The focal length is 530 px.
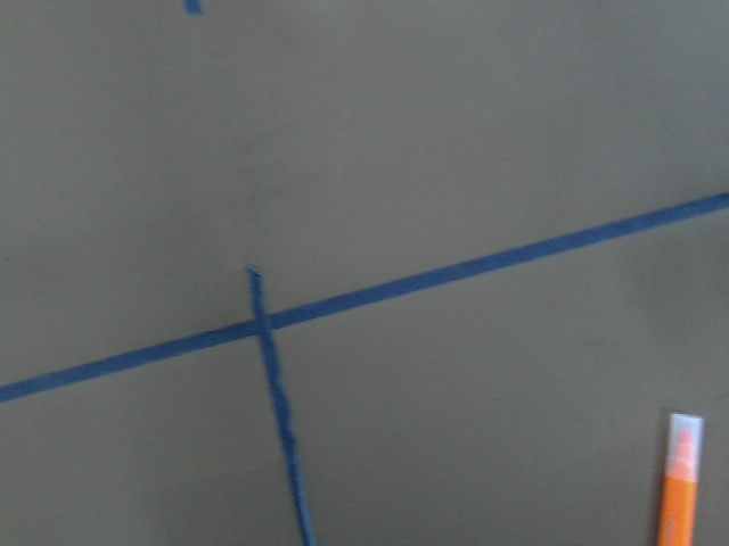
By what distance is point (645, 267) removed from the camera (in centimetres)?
32.3

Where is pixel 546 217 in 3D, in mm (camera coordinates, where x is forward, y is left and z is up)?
(326, -111, 36)

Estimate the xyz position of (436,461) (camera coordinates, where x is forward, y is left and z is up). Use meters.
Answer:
(0.315, -0.043, -0.110)

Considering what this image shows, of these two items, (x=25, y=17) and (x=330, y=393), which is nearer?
(x=330, y=393)

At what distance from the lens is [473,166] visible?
0.33 meters

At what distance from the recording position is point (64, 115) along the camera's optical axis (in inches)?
13.24

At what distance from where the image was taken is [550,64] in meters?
0.33

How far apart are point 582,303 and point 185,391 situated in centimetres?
24.7

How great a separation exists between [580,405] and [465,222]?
13.0 centimetres

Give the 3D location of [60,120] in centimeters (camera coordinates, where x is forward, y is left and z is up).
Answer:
(33.6, 19.3, 9.9)

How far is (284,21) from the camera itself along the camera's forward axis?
339mm

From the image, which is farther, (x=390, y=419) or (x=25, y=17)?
(x=25, y=17)

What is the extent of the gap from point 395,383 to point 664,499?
0.17m

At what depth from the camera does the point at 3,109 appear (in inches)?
13.28

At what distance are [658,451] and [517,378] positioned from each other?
0.305ft

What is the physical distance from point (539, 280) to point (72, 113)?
31.1cm

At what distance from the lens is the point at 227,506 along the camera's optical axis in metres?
0.32

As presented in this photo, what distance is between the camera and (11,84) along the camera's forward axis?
33.9 cm

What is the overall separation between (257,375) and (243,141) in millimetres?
146

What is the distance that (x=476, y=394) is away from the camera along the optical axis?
31.8 cm
